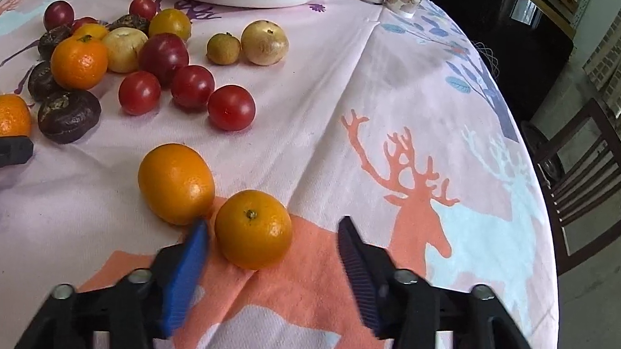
Counting the dark brown fruit at (66, 115) and the small orange at (253, 226), how many lie further left in the image than the small orange at (253, 226): none or one? Answer: one
Would the dark brown fruit at (66, 115) have to move rightward in the picture to reach its centre? Answer: yes
Treated as a south-up map, would the dark brown fruit at (66, 115) lie to the north of the small orange at (253, 226)? Answer: no
